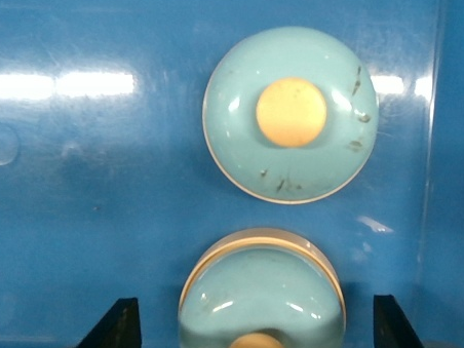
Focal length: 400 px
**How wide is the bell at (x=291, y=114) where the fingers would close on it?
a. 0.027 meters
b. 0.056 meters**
b.

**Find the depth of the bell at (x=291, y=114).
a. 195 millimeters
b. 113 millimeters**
b.

